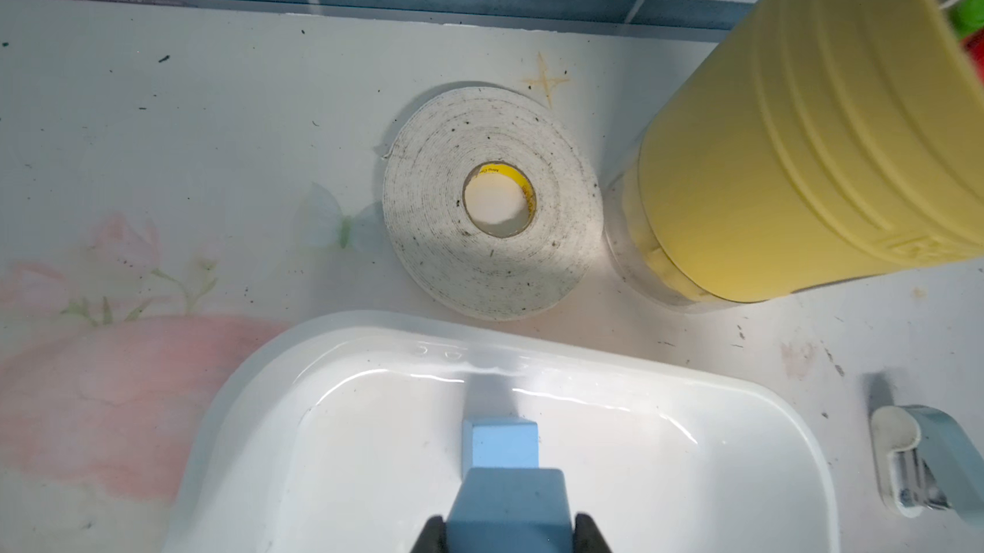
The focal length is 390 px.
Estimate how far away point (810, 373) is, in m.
0.253
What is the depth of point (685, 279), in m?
0.193
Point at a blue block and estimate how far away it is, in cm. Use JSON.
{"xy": [507, 533], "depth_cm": 8.2}
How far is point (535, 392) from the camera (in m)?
0.203
